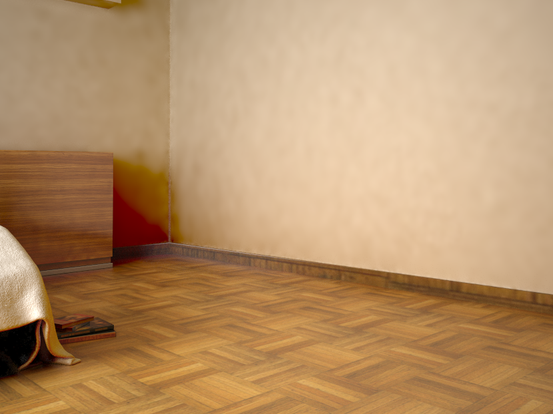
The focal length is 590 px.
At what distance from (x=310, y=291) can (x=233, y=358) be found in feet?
4.40

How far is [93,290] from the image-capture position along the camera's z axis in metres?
3.77

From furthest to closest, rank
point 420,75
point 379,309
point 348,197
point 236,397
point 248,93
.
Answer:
point 248,93 > point 348,197 > point 420,75 > point 379,309 > point 236,397

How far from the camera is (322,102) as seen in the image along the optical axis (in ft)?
13.3

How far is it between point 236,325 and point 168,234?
111 inches

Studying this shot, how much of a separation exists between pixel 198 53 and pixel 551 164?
3221 mm

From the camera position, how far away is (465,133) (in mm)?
3248

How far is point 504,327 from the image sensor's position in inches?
108

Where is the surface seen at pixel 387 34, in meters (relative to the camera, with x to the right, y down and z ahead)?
(0.70, -1.09, 3.60)

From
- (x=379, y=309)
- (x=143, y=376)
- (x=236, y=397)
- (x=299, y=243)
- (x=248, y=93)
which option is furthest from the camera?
(x=248, y=93)

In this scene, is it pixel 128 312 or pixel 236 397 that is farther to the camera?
pixel 128 312

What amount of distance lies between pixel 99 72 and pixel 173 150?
3.17 ft

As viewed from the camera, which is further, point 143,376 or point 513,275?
point 513,275

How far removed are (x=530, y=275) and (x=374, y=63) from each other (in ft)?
5.18

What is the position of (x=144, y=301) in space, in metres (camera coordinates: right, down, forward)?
(-0.75, 0.53, 3.43)

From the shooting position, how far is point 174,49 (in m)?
5.39

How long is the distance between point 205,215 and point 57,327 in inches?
101

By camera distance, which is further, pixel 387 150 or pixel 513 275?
pixel 387 150

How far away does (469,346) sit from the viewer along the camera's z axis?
2450 millimetres

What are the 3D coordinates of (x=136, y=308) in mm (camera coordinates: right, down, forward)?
(-743, 536, 3244)

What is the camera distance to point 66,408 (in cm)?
189

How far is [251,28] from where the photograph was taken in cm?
457

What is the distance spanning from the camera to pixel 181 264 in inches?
189
